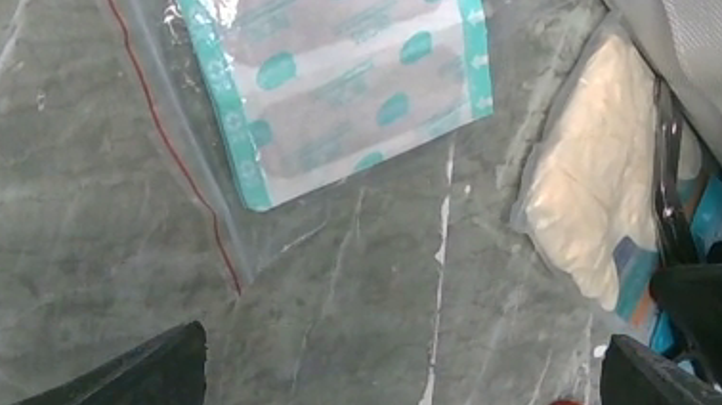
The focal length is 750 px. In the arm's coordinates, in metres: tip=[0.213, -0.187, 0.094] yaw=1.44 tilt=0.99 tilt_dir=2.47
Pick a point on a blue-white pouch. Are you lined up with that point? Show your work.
Blue-white pouch: at (342, 41)
Going straight down, the gripper lands at: (236, 298)
Error right in the picture ≈ 0.023 m
Error up in the picture ≈ 0.072 m
Picture right, in the arm's axes = (cos(yaw), sin(yaw)) = (cos(1.44), sin(1.44)) = (0.130, 0.991)
Picture up, in the arm's axes = (-sin(yaw), cos(yaw)) = (-0.991, 0.130)
Move = error right × picture right + error up × picture up = 0.023 × (0.130, 0.991) + 0.072 × (-0.991, 0.130) = (-0.068, 0.032) m
Goal = tip + move = (0.213, -0.187) + (-0.068, 0.032) = (0.145, -0.155) m
Distance to move = √((-0.068)² + 0.032²) = 0.075 m
Lined up (within 0.02 m)? 0.075 ≥ 0.02, so no
